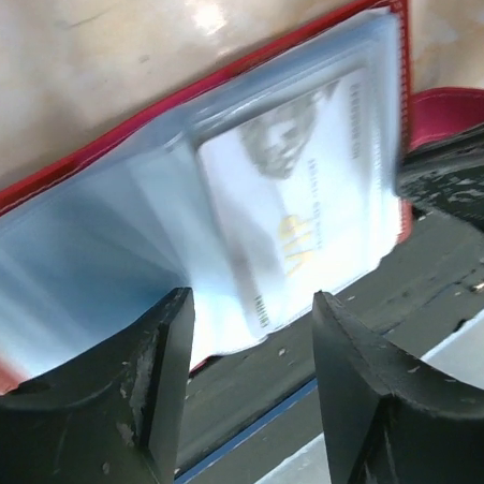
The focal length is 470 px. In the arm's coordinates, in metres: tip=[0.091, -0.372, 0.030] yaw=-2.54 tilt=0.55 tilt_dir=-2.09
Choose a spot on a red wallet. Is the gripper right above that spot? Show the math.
Red wallet: at (444, 110)
Going straight down, the gripper lands at: (240, 293)
Offset right in the image ≈ 0.082 m
Offset up in the image ≈ 0.047 m
Image right, in the arm's axes = (cos(yaw), sin(yaw)) = (cos(-2.54), sin(-2.54)) = (-0.824, -0.566)
Image up, in the arm's axes = (-sin(yaw), cos(yaw)) = (0.566, -0.824)
Move = offset right × image right + offset up × image up = 0.082 × (-0.824, -0.566) + 0.047 × (0.566, -0.824) = (-0.041, -0.085) m
New position = tip + move = (0.091, -0.372) + (-0.041, -0.085) = (0.050, -0.457) m
Length of the move = √((-0.041)² + (-0.085)²) = 0.094 m
Lined up (within 0.02 m)? 0.094 ≥ 0.02, so no
